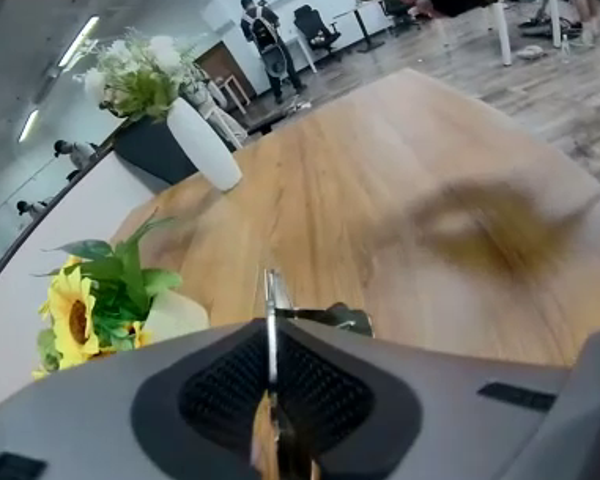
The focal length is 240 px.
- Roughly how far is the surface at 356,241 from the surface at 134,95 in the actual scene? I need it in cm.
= 38.0
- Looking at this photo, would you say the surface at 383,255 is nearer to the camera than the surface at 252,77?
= yep
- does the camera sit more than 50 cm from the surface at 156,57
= nope
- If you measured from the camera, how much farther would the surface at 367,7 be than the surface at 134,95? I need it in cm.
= 268.4
